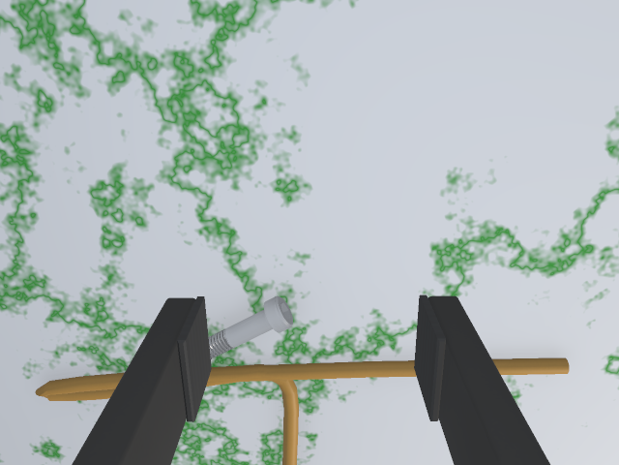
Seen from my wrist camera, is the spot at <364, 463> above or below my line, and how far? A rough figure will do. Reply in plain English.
9 cm down in the tool frame.
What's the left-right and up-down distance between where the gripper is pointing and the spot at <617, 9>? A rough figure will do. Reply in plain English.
Shift it 9 cm right and 8 cm up.
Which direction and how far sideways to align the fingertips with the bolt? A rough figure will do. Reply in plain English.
About 2 cm left, I think.
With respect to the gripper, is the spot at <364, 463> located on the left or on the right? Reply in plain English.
Right, I think.
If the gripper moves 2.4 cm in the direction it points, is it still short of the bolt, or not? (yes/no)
yes
